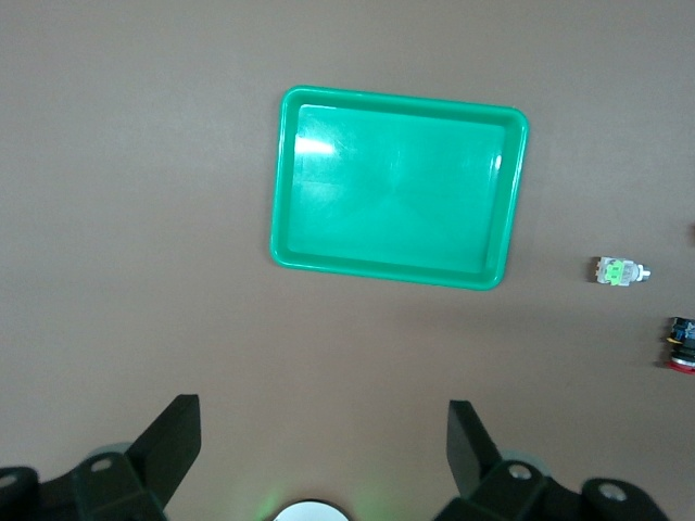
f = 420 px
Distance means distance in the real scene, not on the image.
Question: How far is point (209,142) to point (265,432)?
Answer: 465 mm

Question: How far is point (369,477) to point (349,122)?
Answer: 565 mm

Question: How far is point (36,449) to point (289,166)?
Answer: 650 mm

Question: From where this photo was taken, how far away is point (525,270)?
Answer: 623 mm

Question: What's the z-distance of point (36,449) from the camera?
Answer: 713 mm

